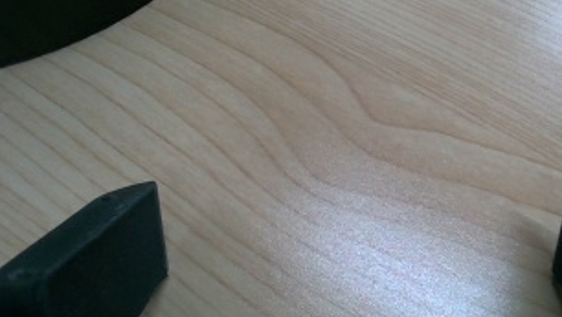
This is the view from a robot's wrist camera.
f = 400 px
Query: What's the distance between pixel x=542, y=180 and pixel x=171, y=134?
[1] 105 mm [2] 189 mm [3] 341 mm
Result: 1
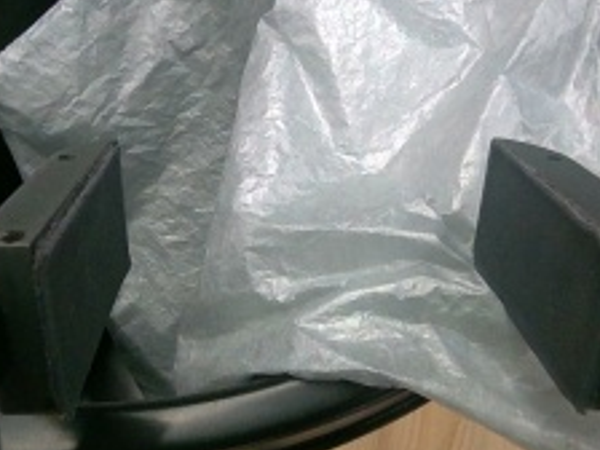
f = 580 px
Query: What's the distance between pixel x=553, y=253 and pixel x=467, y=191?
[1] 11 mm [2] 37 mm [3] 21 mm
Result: 2
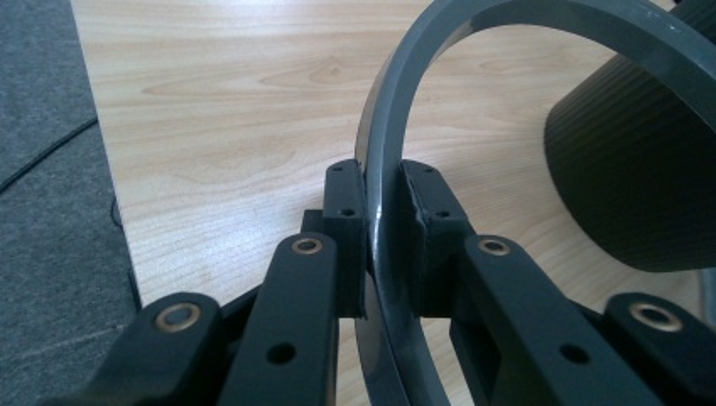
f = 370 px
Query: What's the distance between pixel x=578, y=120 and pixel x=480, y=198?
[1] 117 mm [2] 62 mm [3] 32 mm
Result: 1
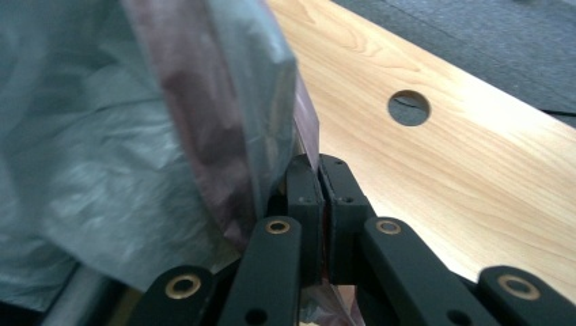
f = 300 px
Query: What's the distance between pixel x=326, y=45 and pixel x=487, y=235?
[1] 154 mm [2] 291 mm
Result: 2
